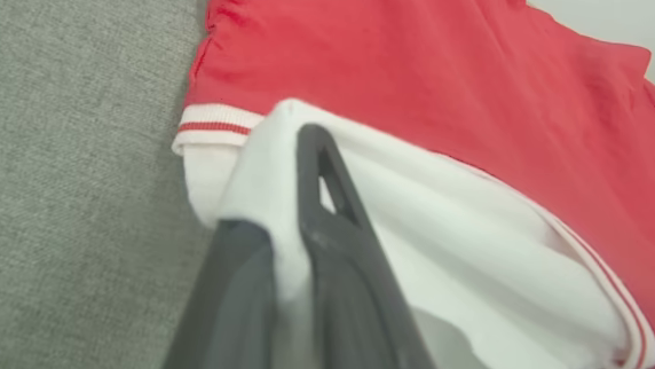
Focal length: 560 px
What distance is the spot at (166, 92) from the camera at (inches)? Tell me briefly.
The scene depth at the spot at (166, 92) is 6.8 inches.

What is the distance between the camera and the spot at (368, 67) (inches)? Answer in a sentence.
The range from the camera to the spot at (368, 67) is 9.4 inches.

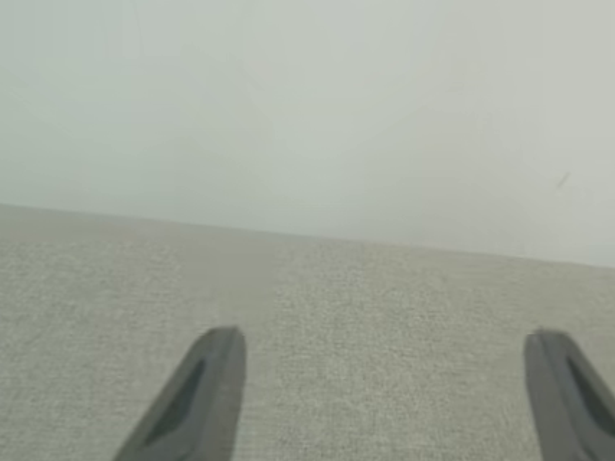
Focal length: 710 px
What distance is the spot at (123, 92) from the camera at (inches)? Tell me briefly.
The scene depth at the spot at (123, 92) is 21.6 inches.

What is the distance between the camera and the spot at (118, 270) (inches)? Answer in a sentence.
The range from the camera to the spot at (118, 270) is 13.5 inches.

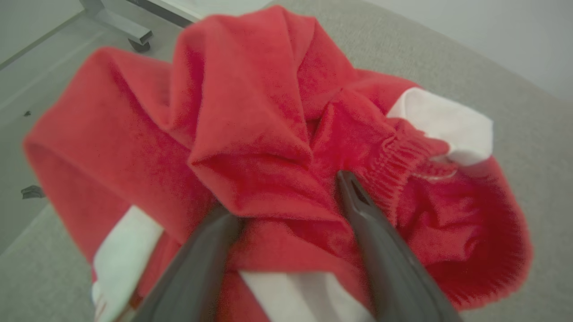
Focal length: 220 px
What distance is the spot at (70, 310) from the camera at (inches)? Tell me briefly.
The scene depth at the spot at (70, 310) is 3.2 inches.

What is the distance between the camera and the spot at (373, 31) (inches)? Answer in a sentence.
The range from the camera to the spot at (373, 31) is 7.3 inches.

